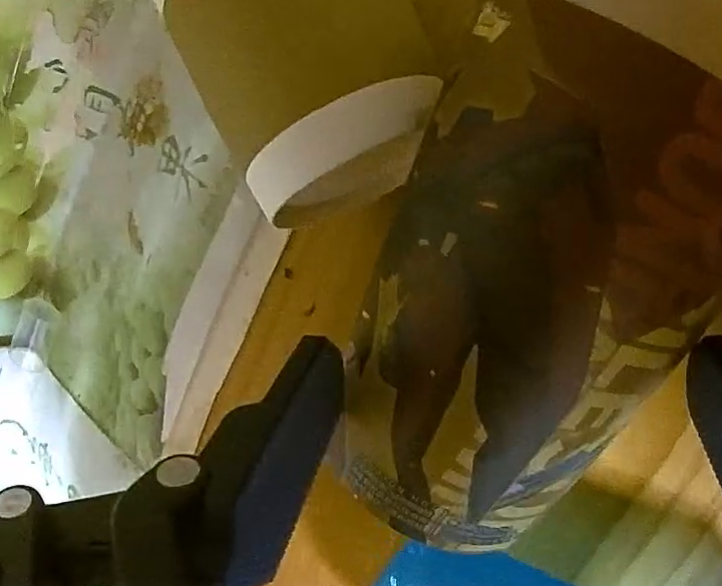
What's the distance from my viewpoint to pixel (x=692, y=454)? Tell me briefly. 141 millimetres, roughly.
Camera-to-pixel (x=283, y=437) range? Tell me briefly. Estimated at 96 millimetres.
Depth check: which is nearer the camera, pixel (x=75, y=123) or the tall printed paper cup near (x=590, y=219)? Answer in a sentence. That would be the tall printed paper cup near (x=590, y=219).
